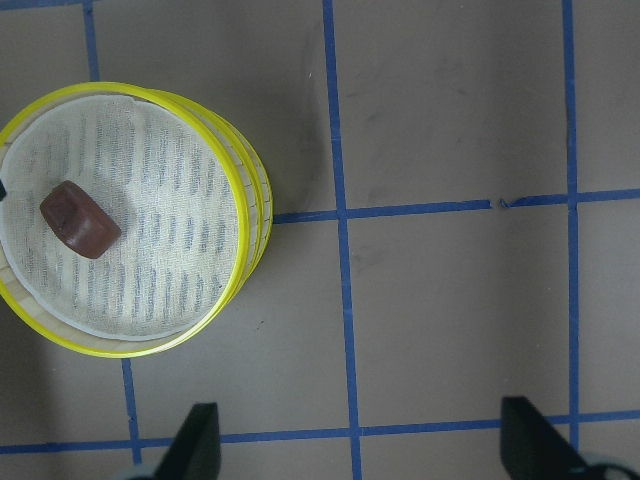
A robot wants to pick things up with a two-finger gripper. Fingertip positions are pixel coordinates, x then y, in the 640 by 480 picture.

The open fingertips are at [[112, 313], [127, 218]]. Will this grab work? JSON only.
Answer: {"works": false, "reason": "slips"}

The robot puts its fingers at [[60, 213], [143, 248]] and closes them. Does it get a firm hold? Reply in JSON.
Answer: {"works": false, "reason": "finger_hits_object"}

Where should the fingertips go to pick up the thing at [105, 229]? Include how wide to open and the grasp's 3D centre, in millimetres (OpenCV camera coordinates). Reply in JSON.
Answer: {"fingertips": [[80, 266], [98, 168]], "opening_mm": 87, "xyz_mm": [-199, -15, 388]}

